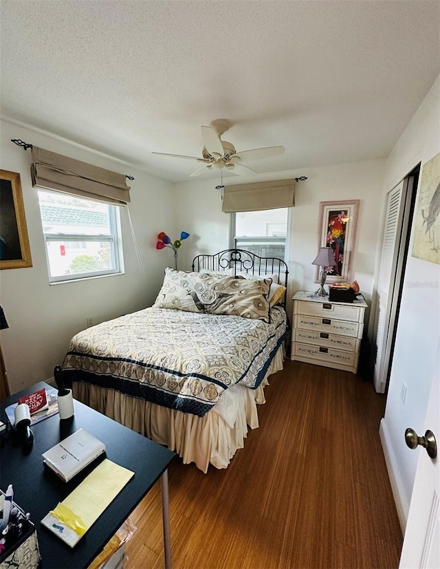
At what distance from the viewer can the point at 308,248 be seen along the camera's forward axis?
317 cm

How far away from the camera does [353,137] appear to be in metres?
2.20

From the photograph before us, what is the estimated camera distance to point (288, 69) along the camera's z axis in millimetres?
1347

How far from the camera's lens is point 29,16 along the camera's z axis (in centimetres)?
106

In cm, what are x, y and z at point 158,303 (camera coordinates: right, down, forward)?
(-73, 23, 288)

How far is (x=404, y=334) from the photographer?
1.57 m

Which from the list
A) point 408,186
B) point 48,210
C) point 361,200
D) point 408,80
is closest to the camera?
point 408,80

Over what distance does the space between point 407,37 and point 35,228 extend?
112 inches

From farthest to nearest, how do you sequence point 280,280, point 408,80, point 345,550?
point 280,280, point 408,80, point 345,550

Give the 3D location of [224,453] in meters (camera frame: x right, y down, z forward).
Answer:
(0.03, 1.11, 1.59)

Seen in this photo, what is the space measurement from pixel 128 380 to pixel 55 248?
1607 mm

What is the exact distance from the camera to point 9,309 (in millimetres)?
2074

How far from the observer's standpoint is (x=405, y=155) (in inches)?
74.7

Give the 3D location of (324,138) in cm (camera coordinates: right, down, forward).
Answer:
(96, -134, 222)

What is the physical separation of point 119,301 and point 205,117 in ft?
7.51

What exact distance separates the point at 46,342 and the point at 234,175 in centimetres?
302

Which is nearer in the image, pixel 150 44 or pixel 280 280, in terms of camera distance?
pixel 150 44

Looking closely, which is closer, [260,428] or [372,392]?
[260,428]

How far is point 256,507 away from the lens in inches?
53.4

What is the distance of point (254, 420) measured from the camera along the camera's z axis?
193 centimetres

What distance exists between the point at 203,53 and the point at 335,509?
2529 millimetres

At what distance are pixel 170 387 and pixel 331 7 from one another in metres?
2.05

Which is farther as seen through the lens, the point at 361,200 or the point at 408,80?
the point at 361,200
